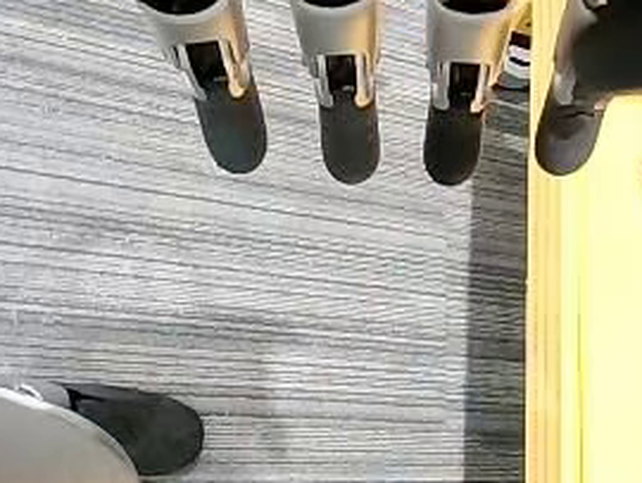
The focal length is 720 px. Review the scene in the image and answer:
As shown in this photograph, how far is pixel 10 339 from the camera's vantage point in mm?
562

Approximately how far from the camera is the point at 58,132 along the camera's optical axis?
0.612 metres

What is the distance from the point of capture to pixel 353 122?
0.551 feet

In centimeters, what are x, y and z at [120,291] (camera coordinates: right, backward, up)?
(-15.9, -59.6, -4.2)

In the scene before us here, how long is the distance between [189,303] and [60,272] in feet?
0.328

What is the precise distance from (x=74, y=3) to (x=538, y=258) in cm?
43.7

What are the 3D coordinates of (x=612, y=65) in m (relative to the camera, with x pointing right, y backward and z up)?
(0.027, -0.067, 0.016)

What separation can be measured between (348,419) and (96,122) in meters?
0.328

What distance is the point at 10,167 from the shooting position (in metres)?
0.593

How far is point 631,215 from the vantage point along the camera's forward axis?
53.8 cm

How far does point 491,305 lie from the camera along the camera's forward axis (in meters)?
0.707

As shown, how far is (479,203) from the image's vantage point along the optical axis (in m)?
0.732

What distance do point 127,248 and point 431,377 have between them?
29.5cm

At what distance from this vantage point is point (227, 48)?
0.458ft

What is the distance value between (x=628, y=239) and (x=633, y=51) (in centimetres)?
51.4

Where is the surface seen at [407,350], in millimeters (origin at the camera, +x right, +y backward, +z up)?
(83, -666, -104)

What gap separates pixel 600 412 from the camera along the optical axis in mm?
489

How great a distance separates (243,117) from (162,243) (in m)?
0.473
